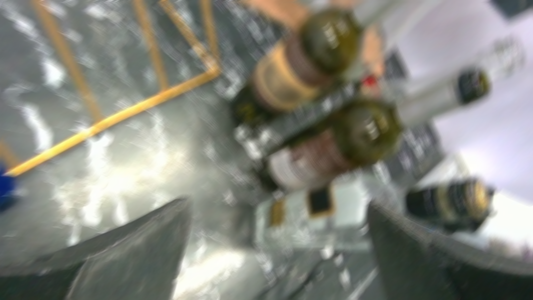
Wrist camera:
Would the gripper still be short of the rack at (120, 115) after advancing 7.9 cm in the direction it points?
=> Yep.
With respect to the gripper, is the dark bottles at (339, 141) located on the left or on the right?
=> To grasp the dark bottles at (339, 141), the jaws have to slide right.
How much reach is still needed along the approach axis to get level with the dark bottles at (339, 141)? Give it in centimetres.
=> Looking down the gripper's axis, the fingertips are behind the dark bottles at (339, 141) by 13.3 cm.
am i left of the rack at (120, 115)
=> Nope.
